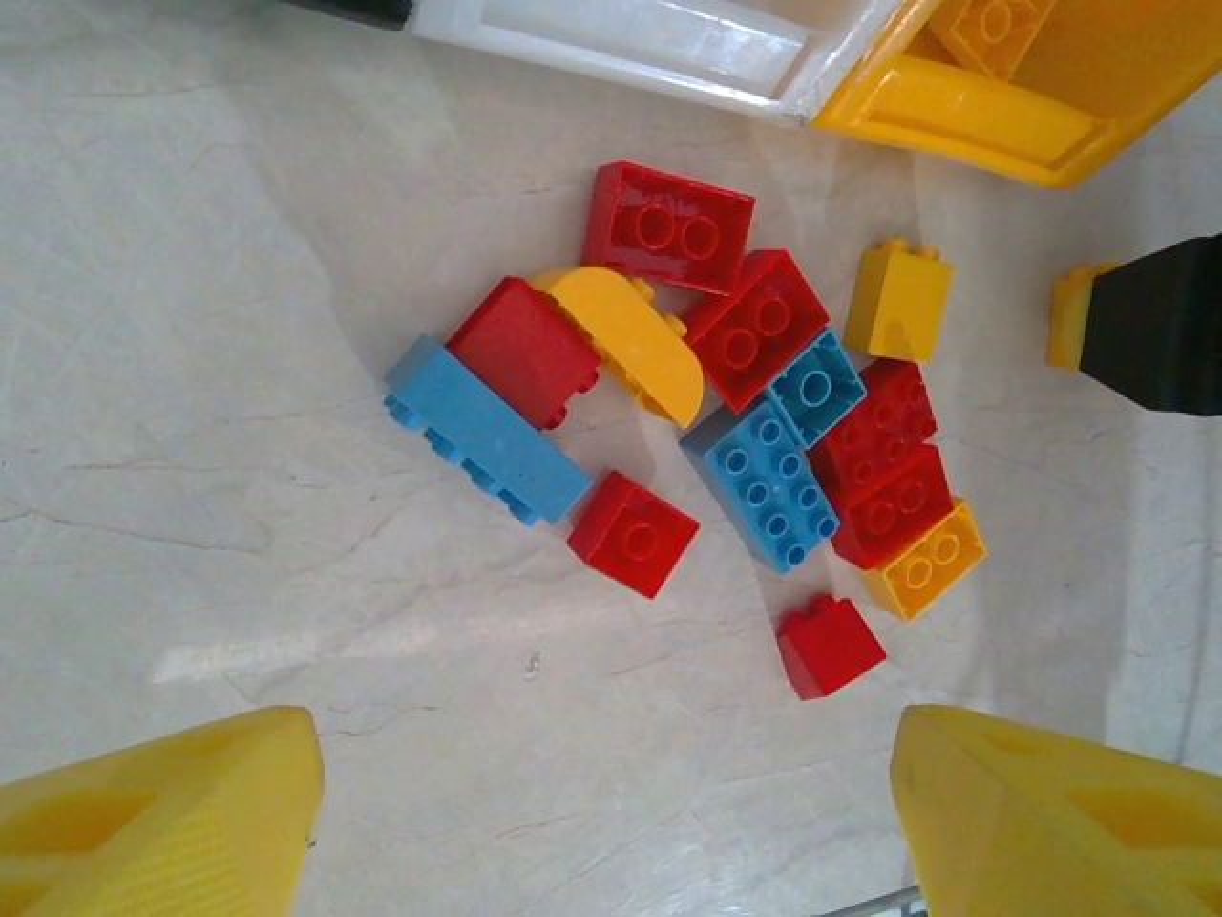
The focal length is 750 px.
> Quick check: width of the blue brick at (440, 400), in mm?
23 millimeters
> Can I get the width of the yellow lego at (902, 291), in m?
0.035 meters
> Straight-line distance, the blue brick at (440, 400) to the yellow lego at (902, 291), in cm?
17.7 centimeters
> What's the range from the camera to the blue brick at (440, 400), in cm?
21.0 centimeters
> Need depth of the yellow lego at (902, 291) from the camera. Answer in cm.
27.8 centimeters
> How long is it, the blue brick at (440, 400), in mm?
66 millimeters
